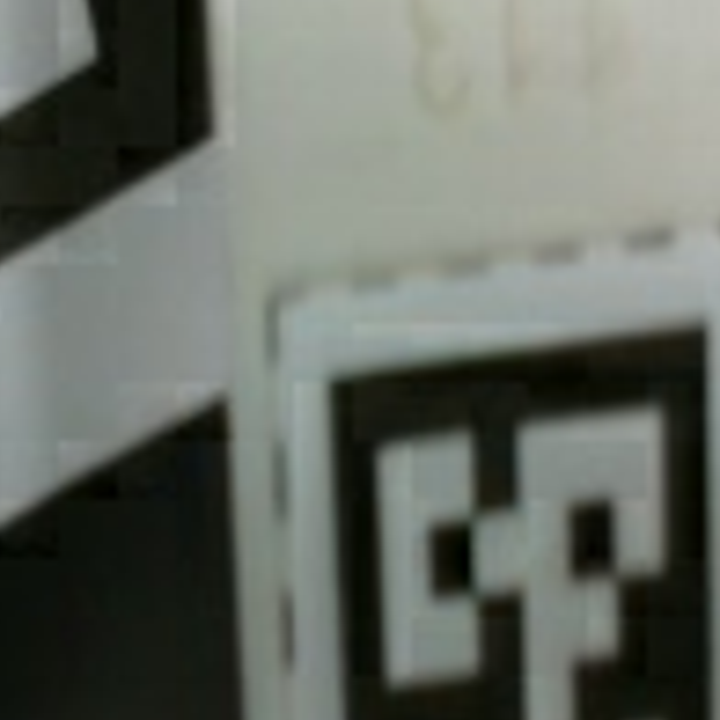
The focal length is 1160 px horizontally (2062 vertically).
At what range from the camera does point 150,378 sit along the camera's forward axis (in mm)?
90

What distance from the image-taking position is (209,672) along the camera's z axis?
3.66 inches

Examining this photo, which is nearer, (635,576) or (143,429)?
(635,576)

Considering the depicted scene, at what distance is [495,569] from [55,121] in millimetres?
42

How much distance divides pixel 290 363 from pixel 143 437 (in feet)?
0.10

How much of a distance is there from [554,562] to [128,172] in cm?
4.0

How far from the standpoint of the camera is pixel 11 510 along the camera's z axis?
9.0 cm

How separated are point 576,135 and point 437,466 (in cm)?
1.2

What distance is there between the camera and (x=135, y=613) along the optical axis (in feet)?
0.30

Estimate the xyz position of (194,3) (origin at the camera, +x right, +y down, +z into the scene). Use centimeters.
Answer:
(-1.2, -1.5, 8.7)

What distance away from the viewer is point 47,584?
91 millimetres

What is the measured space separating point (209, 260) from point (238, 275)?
1.16 inches

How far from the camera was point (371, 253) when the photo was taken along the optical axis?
0.06 m

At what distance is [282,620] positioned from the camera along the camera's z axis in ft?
0.21

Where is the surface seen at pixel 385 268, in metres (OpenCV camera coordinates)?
(0.001, -0.003, 0.061)

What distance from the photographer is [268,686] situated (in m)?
0.06

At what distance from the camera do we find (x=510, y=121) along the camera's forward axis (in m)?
0.06

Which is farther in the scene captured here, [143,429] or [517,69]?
[143,429]

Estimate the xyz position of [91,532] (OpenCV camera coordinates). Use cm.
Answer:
(-2.1, 0.8, 9.1)
